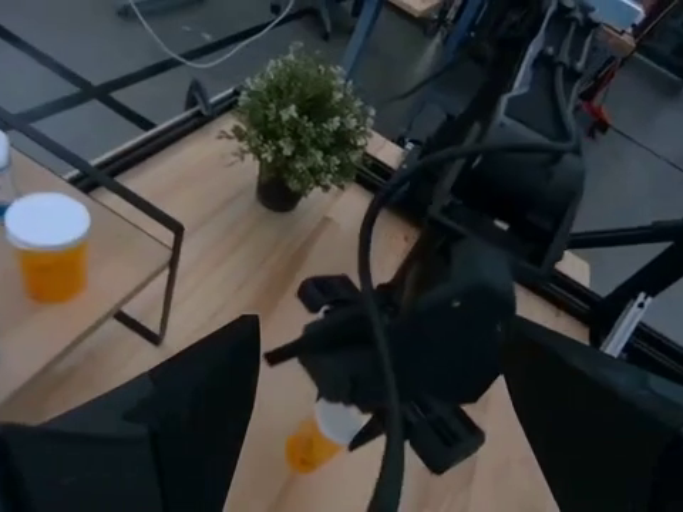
Is my hand over to the right of the white cap at column 46, row 219? Answer yes or no.
Answer:
Yes
In terms of horizontal position, does the translucent orange medicine bottle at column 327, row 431 sit left of the gripper? Answer yes or no.
Answer:
Yes
Direction in the image for moving the translucent orange medicine bottle to the white cap at column 46, row 219? Answer up or down.
Answer:
up
Does a forward move of 80 millimeters take the gripper's fingertips past the white cap at column 46, row 219? Answer yes or no.
Answer:
No
